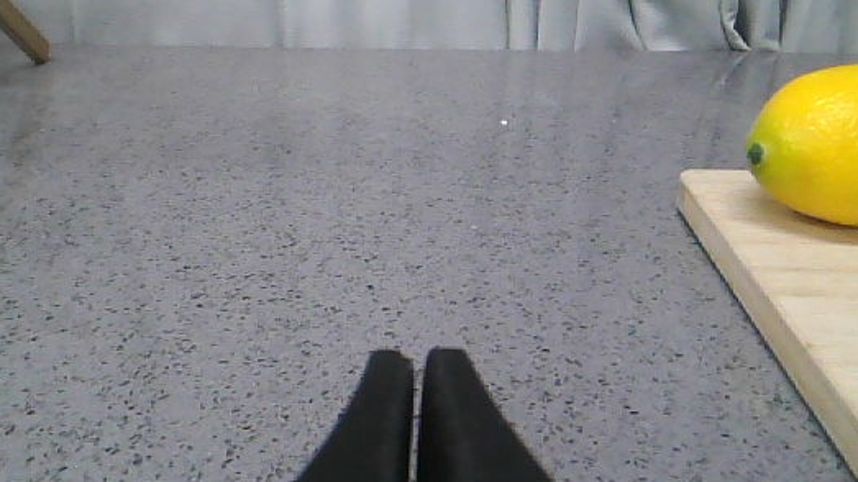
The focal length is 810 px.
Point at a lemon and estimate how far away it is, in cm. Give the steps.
Location: (847, 143)
Edge pixels: (844, 66), (844, 223)
Apparent size = 223 − 66 = 157 px
True size ≈ 6.3 cm
Distance from the camera = focal length × true size / apparent size = 810 × 6.3 / 157 = 32.5 cm
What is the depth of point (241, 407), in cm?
25.1
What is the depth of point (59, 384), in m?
0.26
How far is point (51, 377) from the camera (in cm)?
26.4
